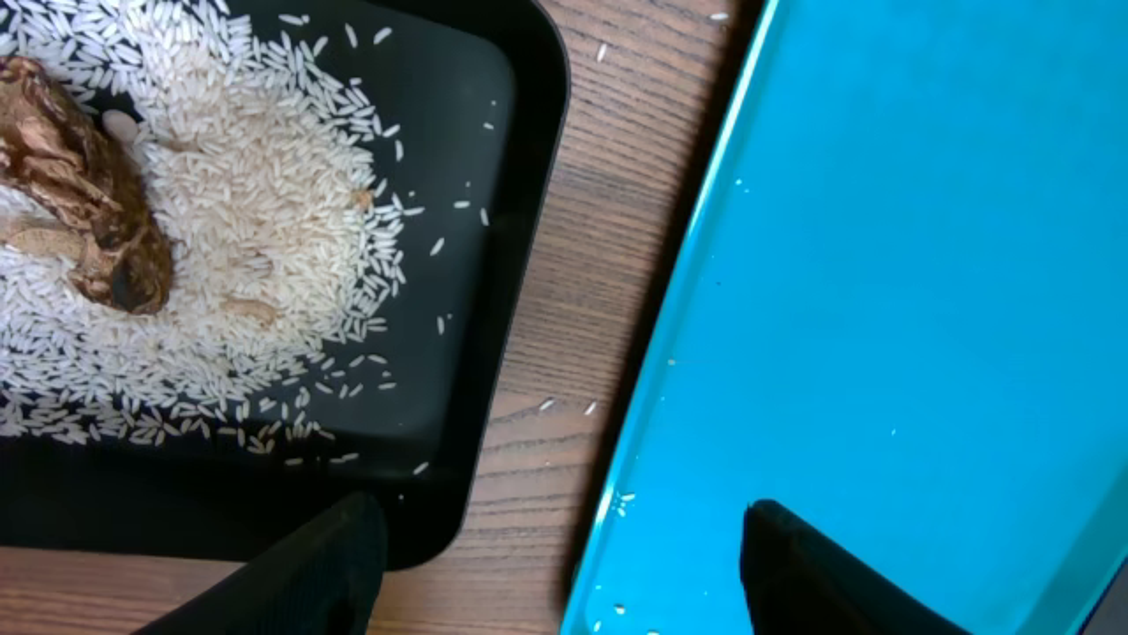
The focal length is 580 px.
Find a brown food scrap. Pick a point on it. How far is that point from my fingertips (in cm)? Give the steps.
Where the fingertips would meet: at (559, 521), depth ≈ 9.5 cm
Brown food scrap: at (89, 201), depth ≈ 15.4 cm
Ahead = object depth − fingertip depth = 15.4 − 9.5 = 5.9 cm
Right of the fingertips ≈ -12.9 cm
Down from the fingertips ≈ -6.6 cm
Total distance = √(ahead² + right² + down²) = √(5.9² + (-12.9)² + (-6.6)²) = 15.6 cm
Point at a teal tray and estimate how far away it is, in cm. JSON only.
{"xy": [883, 318], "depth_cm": 24.2}
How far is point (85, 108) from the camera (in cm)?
16.4
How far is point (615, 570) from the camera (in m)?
0.265
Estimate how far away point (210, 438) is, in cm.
20.7
